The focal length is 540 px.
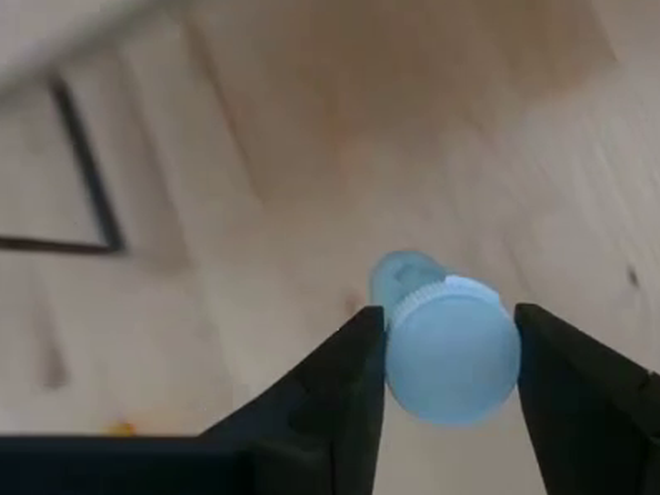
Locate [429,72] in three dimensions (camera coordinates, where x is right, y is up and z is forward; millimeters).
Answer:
(49, 86, 258)

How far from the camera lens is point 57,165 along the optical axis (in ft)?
1.071

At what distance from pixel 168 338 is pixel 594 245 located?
21.6 centimetres

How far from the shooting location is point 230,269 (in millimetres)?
285

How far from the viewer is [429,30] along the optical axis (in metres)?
0.259

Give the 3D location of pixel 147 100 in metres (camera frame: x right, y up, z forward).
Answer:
(-0.100, 0.082, 0.310)

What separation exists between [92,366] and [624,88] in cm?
30.3

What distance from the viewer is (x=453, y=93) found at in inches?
9.96

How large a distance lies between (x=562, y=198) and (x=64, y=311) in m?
0.270

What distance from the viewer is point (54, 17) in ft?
0.479

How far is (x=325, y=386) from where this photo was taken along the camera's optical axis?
0.071m

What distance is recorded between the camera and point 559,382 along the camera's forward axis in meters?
0.077

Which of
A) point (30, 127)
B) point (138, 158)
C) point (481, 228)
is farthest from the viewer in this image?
point (30, 127)

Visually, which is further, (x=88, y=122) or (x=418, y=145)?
(x=88, y=122)

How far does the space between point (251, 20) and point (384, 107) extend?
0.091 m

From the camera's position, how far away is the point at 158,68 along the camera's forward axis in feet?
1.014

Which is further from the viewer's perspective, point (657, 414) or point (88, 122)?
point (88, 122)

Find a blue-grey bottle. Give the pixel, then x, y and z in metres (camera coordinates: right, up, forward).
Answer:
[441, 346], at (0.020, -0.018, 0.094)
